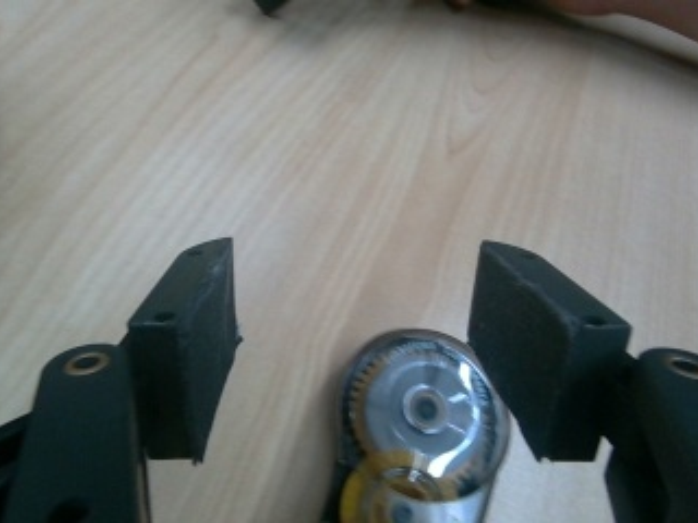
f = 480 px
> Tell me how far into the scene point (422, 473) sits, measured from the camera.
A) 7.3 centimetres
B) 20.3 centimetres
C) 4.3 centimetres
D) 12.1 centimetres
D) 12.1 centimetres
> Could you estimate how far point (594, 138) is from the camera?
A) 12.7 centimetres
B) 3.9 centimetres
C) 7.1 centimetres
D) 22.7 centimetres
D) 22.7 centimetres
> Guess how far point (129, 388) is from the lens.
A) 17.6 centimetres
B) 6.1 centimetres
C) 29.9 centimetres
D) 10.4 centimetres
B) 6.1 centimetres
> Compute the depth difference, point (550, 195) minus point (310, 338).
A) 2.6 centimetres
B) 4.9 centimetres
B) 4.9 centimetres
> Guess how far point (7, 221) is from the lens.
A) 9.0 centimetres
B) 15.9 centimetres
B) 15.9 centimetres
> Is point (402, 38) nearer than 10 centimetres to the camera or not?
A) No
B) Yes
A) No
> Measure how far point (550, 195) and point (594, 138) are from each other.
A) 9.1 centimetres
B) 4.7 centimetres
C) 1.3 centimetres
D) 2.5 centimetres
B) 4.7 centimetres
